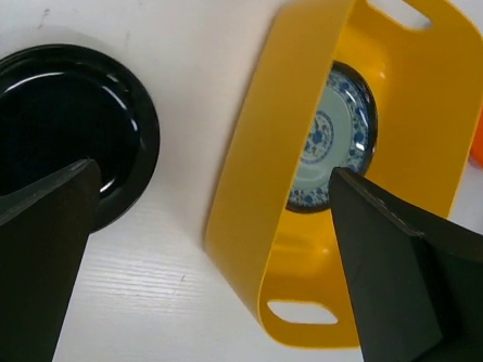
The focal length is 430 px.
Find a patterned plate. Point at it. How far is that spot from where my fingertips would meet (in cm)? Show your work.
Where the fingertips would meet: pixel (211, 172), depth ≈ 14.9 cm
Patterned plate: pixel (341, 141), depth ≈ 44.0 cm
Ahead = object depth − fingertip depth = 44.0 − 14.9 = 29.1 cm
Right of the fingertips ≈ 12.2 cm
Down from the fingertips ≈ 0.1 cm
Straight-line distance = √(ahead² + right² + down²) = √(29.1² + 12.2² + 0.1²) = 31.6 cm
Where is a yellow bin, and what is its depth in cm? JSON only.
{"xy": [262, 258], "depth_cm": 30.8}
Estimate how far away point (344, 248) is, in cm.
12.9
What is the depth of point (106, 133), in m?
0.339
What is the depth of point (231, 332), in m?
0.449
